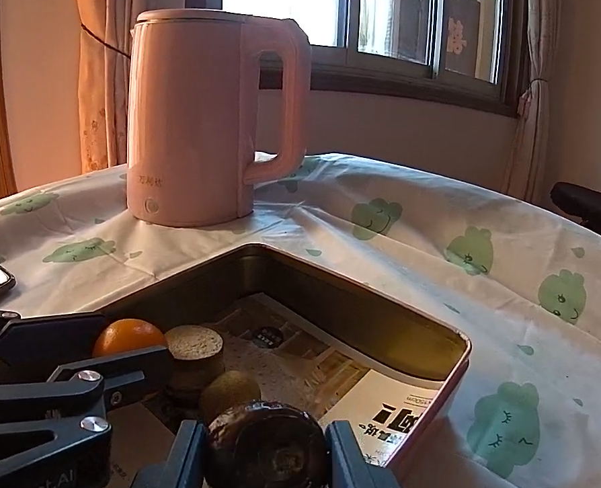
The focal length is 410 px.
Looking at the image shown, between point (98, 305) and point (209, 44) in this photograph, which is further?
point (209, 44)

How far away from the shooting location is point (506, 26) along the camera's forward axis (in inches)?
71.18

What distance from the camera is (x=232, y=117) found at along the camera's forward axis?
0.375 metres

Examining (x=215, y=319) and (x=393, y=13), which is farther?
(x=393, y=13)

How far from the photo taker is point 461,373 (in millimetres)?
169

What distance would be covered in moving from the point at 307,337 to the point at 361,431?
7.6 centimetres

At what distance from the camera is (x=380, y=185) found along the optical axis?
410 mm

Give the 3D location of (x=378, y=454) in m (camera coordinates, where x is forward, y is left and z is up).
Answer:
(0.165, -0.037, -0.092)

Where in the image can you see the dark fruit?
[267, 460]

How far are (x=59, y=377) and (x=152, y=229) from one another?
0.950 ft

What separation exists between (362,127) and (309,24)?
420 millimetres

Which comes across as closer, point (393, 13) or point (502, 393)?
point (502, 393)

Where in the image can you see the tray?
(455, 349)

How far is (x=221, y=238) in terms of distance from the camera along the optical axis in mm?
369

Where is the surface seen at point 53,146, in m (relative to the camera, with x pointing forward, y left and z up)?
(0.888, 0.604, 0.273)

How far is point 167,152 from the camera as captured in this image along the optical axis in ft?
1.215

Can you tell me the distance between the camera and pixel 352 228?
1.251 feet

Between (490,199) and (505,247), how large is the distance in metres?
0.058

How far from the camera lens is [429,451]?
0.569 ft
